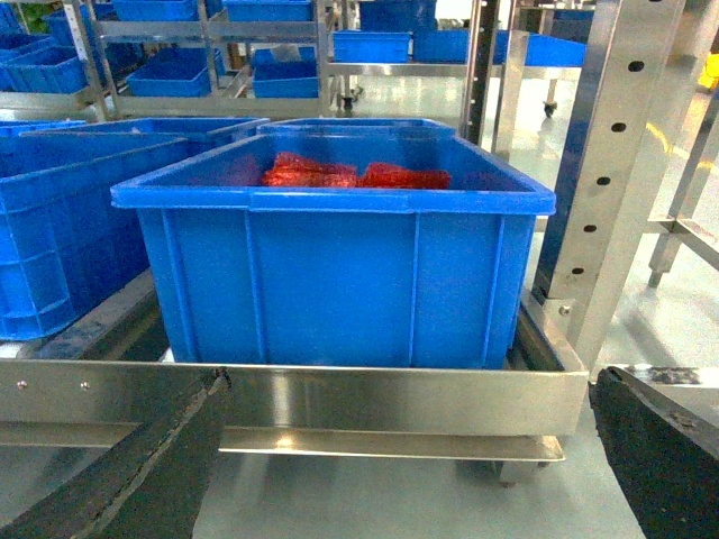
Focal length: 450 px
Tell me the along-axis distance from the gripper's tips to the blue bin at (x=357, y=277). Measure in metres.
0.249 metres

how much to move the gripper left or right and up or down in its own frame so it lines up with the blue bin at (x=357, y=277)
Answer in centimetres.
2.0 centimetres to the left; 11.8 centimetres down

